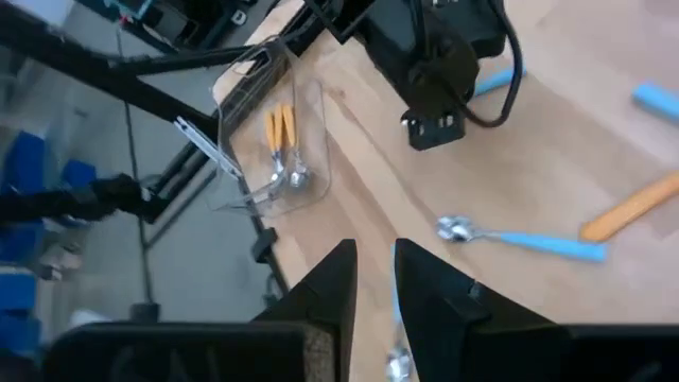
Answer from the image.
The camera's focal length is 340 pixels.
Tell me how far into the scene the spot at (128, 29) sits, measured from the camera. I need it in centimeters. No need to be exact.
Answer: Roughly 234 centimeters
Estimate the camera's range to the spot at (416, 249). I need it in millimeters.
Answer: Roughly 95 millimeters
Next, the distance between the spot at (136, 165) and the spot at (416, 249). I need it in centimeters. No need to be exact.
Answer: Roughly 332 centimeters
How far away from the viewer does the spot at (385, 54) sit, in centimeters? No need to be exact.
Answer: Roughly 24 centimeters
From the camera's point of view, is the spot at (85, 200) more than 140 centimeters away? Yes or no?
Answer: No
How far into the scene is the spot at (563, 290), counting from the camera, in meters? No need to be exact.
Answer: Roughly 0.32 meters
